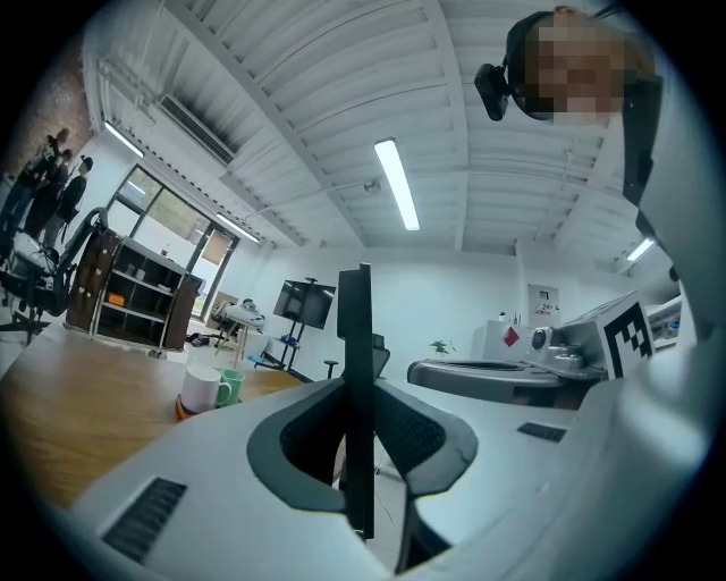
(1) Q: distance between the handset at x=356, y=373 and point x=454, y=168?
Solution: 256.4 centimeters.
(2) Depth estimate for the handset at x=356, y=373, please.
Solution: 10.4 centimeters.
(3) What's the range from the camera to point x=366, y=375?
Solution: 10.3 centimeters.
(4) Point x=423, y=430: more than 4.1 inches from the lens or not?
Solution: No.
